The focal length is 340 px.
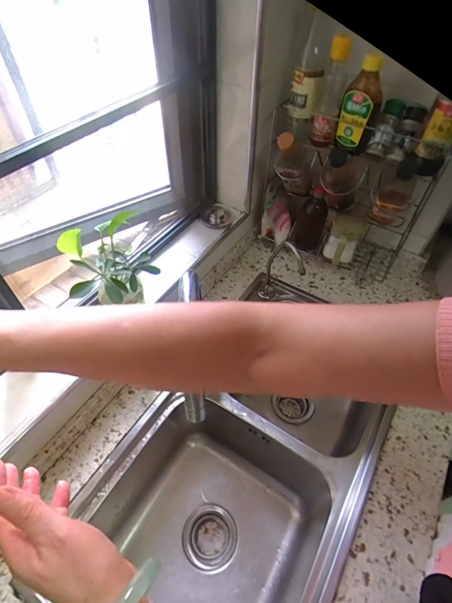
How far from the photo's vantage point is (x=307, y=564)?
0.665 metres

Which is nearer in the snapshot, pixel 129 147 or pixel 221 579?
pixel 221 579

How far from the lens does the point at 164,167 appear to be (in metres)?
0.826

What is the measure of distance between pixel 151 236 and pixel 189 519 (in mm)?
643

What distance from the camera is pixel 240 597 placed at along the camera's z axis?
0.634m

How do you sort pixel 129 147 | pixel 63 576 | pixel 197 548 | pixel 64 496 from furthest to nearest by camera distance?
pixel 129 147, pixel 197 548, pixel 64 496, pixel 63 576

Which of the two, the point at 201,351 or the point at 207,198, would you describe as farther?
the point at 207,198

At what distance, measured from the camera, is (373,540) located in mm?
530

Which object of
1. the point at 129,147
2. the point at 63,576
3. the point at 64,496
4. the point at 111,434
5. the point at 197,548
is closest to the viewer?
the point at 63,576

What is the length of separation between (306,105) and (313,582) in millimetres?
831

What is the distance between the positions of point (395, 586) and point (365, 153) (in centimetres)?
74.4

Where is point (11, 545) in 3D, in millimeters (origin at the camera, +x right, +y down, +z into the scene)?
(-154, 175, 245)

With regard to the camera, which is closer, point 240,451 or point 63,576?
point 63,576

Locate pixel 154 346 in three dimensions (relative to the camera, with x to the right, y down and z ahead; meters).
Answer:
(-0.053, 0.033, 0.250)

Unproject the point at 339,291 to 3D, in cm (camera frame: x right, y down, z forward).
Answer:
(29.0, -2.6, 86.9)

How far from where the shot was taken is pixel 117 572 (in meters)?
0.237

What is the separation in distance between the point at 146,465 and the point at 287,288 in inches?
20.78

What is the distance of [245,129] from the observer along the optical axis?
2.387 ft

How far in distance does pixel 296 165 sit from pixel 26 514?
0.696m

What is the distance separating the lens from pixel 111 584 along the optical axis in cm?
23.1

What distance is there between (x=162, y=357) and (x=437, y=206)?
80.9 cm

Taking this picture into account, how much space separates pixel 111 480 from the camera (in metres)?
0.585

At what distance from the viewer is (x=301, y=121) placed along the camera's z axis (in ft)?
2.313
